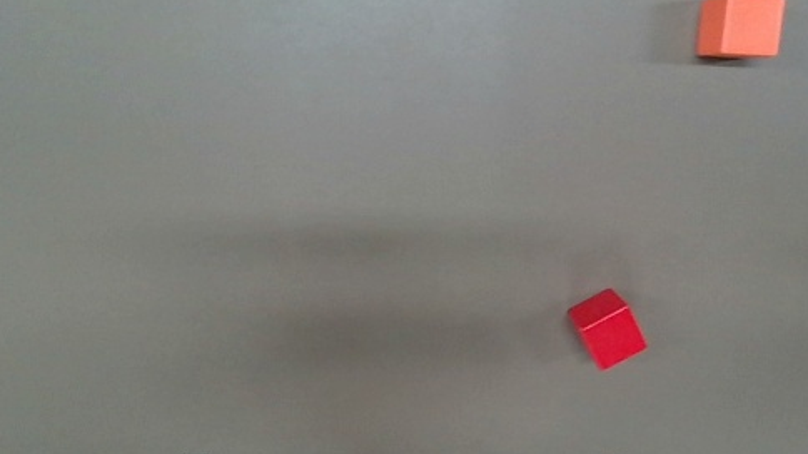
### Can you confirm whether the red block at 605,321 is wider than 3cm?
Yep.

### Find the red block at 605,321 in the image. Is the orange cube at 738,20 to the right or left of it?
right

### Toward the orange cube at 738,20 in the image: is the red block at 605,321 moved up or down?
up

